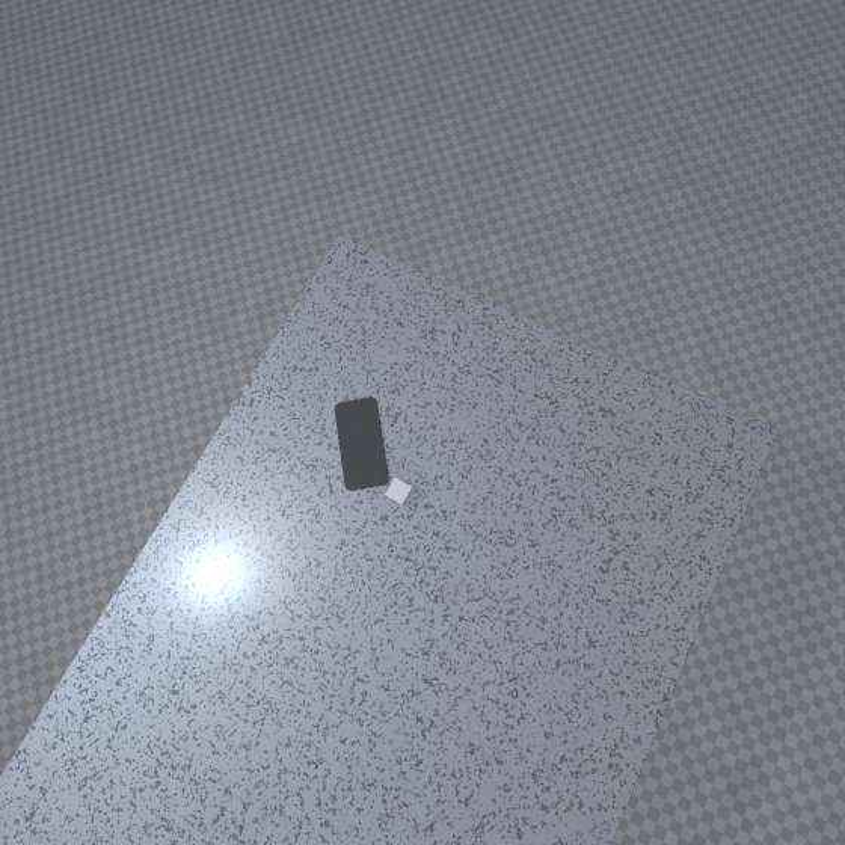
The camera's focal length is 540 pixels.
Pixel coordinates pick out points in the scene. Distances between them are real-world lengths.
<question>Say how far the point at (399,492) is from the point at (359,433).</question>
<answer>4.9 inches.</answer>
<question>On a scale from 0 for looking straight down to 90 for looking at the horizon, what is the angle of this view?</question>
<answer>15 degrees.</answer>
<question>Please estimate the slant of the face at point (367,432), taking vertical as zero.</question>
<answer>90 degrees.</answer>
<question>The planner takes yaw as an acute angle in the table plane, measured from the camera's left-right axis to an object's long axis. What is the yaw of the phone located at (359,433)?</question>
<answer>80 degrees.</answer>
